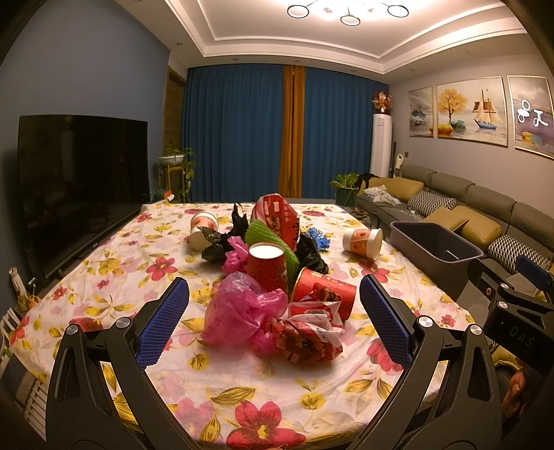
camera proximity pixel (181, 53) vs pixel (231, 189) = pixel (181, 53)
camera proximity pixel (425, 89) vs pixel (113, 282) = pixel (113, 282)
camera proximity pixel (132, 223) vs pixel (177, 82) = pixel (132, 223)
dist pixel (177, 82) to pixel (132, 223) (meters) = 3.15
